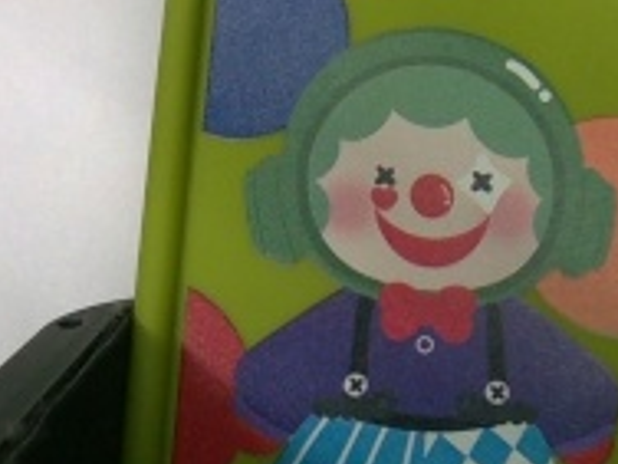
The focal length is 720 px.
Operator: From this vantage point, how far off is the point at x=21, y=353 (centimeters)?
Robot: 7.7 centimeters
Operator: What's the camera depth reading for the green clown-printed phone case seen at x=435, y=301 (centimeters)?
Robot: 8.1 centimeters
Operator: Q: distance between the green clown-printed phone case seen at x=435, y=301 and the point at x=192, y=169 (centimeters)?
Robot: 3.3 centimeters
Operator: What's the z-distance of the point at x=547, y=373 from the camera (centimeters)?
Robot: 7.8 centimeters
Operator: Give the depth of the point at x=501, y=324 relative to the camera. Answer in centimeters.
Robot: 8.0 centimeters
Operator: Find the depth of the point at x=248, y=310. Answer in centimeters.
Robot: 8.2 centimeters
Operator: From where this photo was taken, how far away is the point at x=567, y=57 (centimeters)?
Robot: 8.8 centimeters
